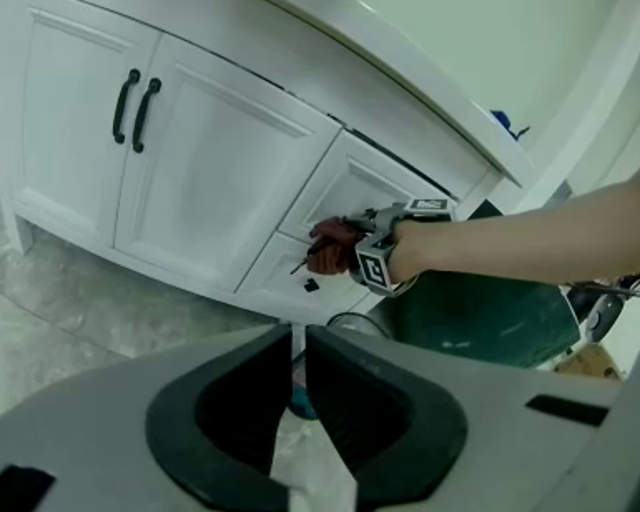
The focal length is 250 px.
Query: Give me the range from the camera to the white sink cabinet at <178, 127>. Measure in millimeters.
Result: approx. 294 millimeters
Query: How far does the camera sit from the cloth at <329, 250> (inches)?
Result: approx. 17.2 inches
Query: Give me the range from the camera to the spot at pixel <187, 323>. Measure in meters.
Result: approx. 0.635 meters
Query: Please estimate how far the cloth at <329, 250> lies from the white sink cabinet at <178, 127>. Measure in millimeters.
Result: approx. 313 millimeters
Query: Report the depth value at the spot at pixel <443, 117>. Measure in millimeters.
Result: approx. 329 millimeters
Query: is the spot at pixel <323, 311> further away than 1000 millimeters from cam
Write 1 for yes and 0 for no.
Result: 0
